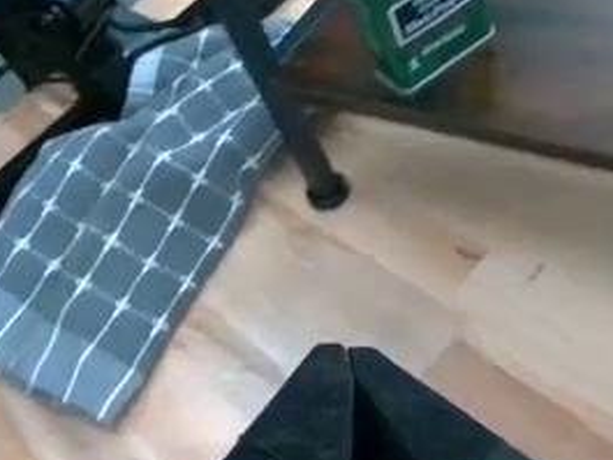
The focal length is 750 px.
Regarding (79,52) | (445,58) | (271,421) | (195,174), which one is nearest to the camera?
(271,421)

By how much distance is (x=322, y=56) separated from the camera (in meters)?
0.41

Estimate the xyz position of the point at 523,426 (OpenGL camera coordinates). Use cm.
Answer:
(10.7, -9.7, -37.1)

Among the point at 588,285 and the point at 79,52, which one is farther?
the point at 79,52

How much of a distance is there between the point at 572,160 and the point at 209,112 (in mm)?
290

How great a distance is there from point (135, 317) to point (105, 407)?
0.208 feet

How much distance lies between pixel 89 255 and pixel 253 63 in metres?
0.20

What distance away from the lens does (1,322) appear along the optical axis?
0.52 meters

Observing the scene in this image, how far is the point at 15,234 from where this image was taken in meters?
0.55

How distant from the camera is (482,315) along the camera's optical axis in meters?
0.42

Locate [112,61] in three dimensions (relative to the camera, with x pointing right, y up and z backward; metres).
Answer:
(-0.162, 0.140, -0.622)

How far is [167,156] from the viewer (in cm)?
51.8

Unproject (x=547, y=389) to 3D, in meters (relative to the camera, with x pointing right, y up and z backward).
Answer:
(0.120, -0.080, -0.379)

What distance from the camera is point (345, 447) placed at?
0.238 ft

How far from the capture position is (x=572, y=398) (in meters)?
0.37

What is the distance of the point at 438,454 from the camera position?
7.1cm

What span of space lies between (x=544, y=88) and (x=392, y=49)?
72 millimetres

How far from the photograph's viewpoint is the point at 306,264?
48.9 cm

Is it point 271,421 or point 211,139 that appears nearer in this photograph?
point 271,421

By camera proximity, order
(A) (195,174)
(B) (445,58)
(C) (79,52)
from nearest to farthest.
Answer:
(B) (445,58)
(A) (195,174)
(C) (79,52)

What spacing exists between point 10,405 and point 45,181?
0.546 ft

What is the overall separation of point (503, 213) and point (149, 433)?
0.25 m

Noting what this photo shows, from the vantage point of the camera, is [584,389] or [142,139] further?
[142,139]
